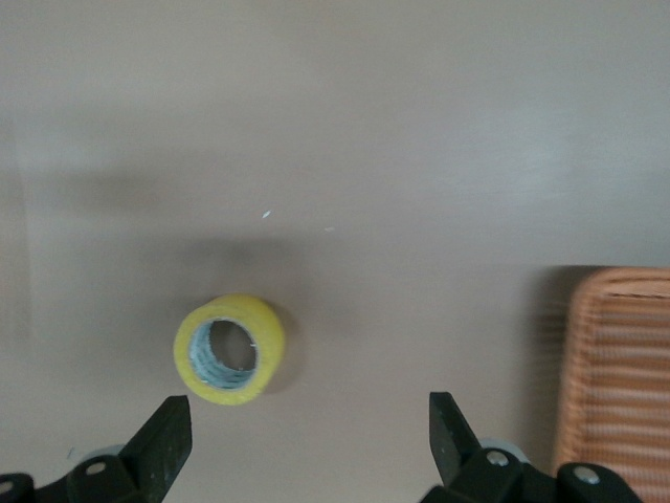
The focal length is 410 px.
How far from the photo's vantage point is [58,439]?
0.491 m

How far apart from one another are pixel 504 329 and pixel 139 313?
15.91 inches

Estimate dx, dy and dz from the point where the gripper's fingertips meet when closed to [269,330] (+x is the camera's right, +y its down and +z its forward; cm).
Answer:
(-6.0, 2.1, 25.7)

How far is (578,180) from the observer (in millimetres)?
396

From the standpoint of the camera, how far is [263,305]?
440mm

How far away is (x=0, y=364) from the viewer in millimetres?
487

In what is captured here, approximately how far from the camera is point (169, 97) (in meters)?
0.429

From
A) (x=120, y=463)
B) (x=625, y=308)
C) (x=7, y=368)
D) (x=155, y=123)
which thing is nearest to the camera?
(x=120, y=463)

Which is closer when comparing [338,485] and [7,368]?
[338,485]

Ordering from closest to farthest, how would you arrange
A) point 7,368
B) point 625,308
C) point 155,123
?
point 625,308, point 155,123, point 7,368

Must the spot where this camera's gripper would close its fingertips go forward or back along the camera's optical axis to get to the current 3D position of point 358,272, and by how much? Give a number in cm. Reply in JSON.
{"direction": "forward", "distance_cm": 26.7}

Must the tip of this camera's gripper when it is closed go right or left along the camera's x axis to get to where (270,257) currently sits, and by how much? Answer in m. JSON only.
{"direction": "left", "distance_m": 0.062}

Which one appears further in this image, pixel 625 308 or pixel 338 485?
pixel 338 485

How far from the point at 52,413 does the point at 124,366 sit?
0.376 ft

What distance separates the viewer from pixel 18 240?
1.539 ft

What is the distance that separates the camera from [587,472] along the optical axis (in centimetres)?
9.5

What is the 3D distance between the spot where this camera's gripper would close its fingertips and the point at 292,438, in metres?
0.334

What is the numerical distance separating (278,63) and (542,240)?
1.060 feet

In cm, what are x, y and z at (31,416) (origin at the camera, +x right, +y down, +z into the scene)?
(-37.4, 20.0, 49.1)

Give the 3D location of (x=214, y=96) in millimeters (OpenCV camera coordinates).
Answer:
(-130, -164, 424)

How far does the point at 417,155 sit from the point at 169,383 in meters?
0.378

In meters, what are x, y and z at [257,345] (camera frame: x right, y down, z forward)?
(-0.081, 0.093, 0.409)

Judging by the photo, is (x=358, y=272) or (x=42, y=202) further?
(x=42, y=202)

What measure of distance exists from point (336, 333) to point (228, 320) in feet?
0.399

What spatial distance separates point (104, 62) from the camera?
1.421 ft

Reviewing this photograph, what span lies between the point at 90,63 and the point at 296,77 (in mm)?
229

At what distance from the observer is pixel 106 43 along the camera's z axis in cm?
43.0
